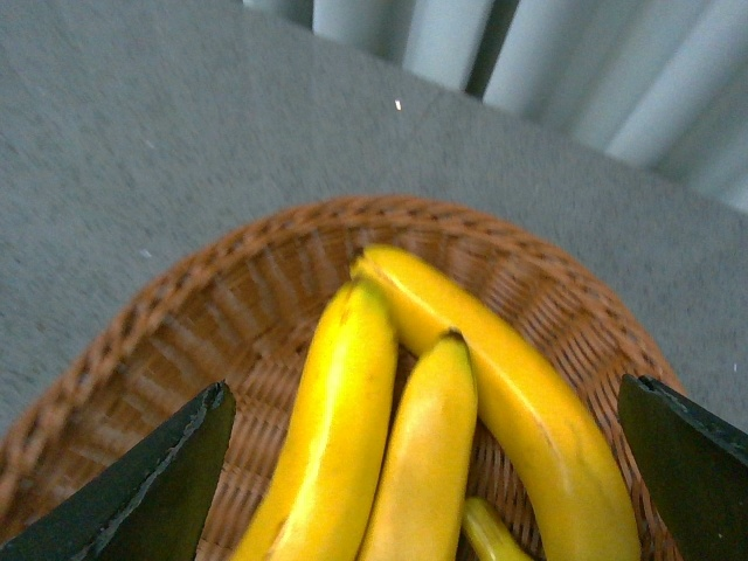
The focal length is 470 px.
Query: Can you work out the 3D position of the largest banana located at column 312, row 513 relative to the camera? Please use x right, y down, z forward and give the numbers in centimetres.
Result: (-2.0, 7.4, 15.0)
